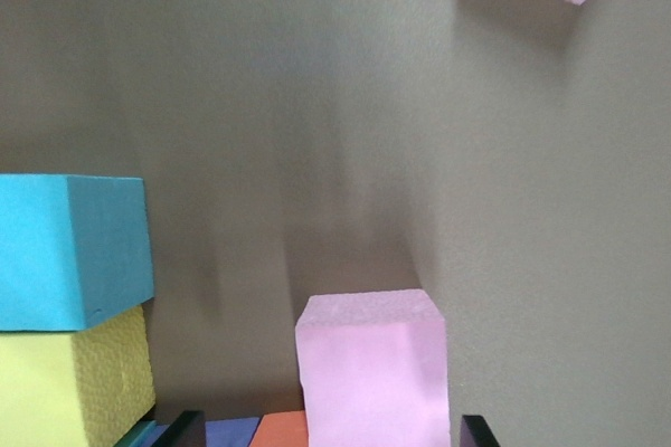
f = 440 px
Relative to the gripper, how far over to the left or right is the light blue block near <75, 254>, in cm? Number only. Use signs: + is left.
+9.9
Is the purple block near <371, 346> positioned to the left or right of the gripper in this frame?
right
I need to center on the yellow block near <75, 388>. Shift left or right?
left
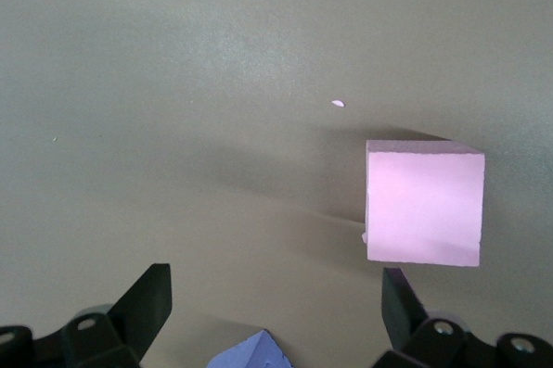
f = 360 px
Relative to the gripper, how far over to the left or right is the purple block near <258, 351>, in cm? Number only. Count left as positive.
+2.1
Is the pink block near <425, 184> positioned to the left or right of the gripper in this frame?
right
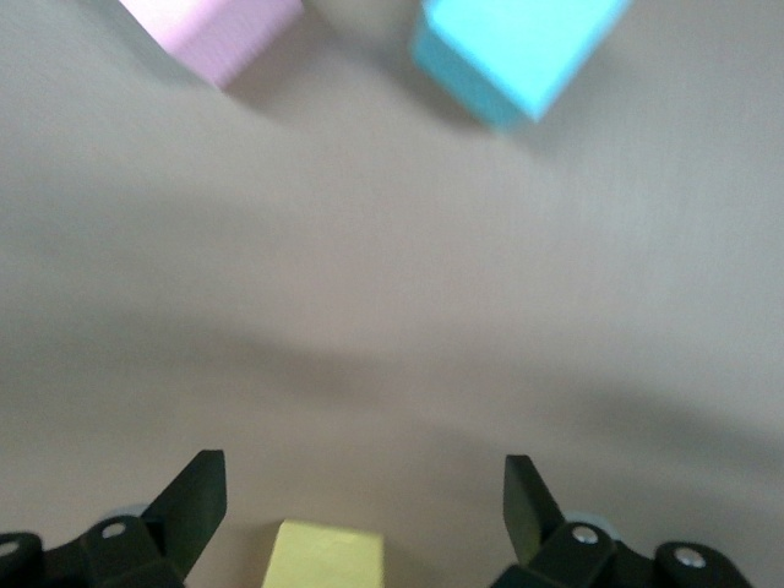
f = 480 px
Relative to the gripper, how far over to the left or right is the pink block, in cm? Number only. Positive means left.
+6.6
